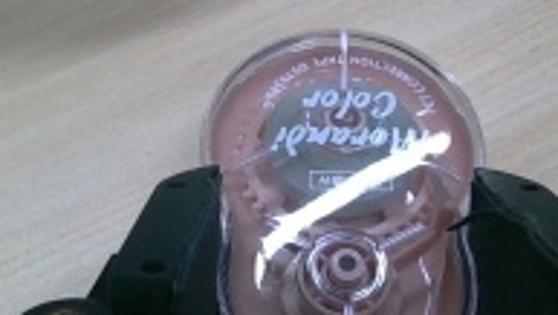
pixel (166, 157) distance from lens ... 14 cm
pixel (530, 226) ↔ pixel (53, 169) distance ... 10 cm
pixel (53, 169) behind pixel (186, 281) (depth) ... 6 cm
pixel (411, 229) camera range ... 9 cm
